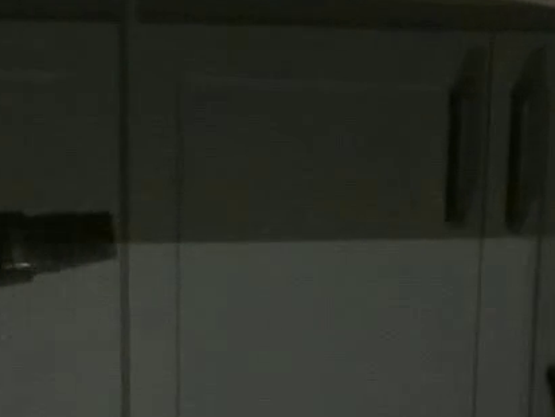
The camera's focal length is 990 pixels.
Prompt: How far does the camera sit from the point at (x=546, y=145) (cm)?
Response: The point at (x=546, y=145) sits about 39.9 centimetres away.

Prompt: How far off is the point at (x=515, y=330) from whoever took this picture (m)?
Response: I'd estimate 0.405 metres.

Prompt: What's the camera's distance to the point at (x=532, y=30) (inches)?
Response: I'd estimate 15.5 inches.

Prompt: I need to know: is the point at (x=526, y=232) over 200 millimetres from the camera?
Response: Yes.

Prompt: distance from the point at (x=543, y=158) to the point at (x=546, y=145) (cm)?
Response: About 0.5 centimetres.

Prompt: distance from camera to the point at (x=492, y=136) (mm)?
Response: Looks like 399 millimetres.

